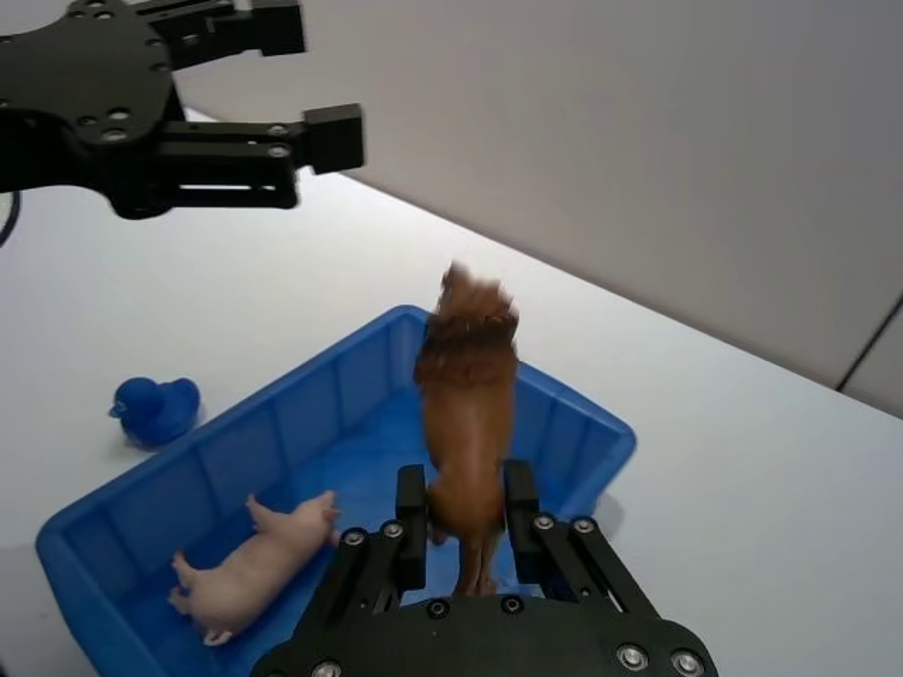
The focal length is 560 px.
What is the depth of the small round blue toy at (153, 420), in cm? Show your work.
Physical size ≈ 4.2 cm
Opposite edges: (153, 446), (155, 383)
Size in the image = √((155 - 153)² + (446 - 383)²) = 63 px
Distance from the camera = focal length × physical size / size in the image = 560 × 4.2 / 63 = 37.3 cm
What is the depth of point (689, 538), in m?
0.334
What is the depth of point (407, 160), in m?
0.635
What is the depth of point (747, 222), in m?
0.434
